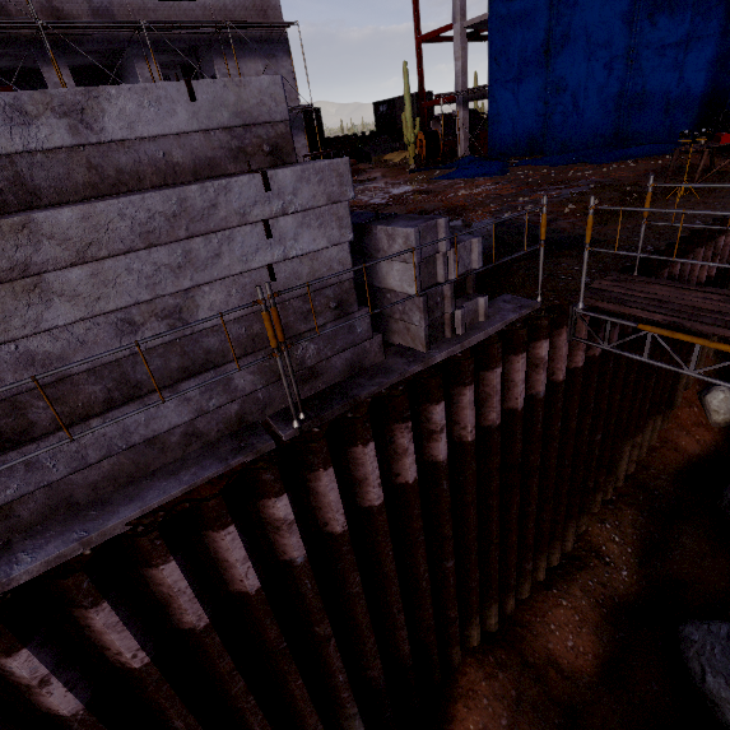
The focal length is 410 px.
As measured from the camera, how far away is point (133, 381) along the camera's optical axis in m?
3.41

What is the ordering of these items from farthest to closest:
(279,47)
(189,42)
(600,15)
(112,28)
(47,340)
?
(279,47) > (189,42) > (112,28) > (600,15) > (47,340)

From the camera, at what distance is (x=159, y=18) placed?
65.8 feet

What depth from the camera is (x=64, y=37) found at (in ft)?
56.6

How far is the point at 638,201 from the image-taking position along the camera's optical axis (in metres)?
9.95

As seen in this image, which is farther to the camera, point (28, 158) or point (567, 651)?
point (567, 651)

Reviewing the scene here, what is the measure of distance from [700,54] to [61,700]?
24.7m

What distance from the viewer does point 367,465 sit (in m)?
4.33

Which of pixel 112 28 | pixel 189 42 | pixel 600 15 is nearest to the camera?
pixel 600 15

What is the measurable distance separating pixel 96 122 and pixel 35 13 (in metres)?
21.6

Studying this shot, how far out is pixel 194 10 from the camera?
67.8 feet

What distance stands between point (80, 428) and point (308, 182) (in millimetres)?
2775

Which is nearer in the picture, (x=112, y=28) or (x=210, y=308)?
(x=210, y=308)

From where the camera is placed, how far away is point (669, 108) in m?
16.9

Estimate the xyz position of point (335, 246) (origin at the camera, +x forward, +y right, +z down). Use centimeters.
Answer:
(400, -29, -118)

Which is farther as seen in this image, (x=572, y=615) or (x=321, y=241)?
(x=572, y=615)

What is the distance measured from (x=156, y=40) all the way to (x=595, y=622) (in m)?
28.8

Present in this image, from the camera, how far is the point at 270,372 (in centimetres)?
405

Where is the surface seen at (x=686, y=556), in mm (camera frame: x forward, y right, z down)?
(8230, 6507, 3856)

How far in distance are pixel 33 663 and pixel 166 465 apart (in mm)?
1521

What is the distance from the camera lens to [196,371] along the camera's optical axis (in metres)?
3.68

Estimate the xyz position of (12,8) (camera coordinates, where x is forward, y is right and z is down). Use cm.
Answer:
(1733, -1509, -1529)

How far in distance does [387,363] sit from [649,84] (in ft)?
69.5
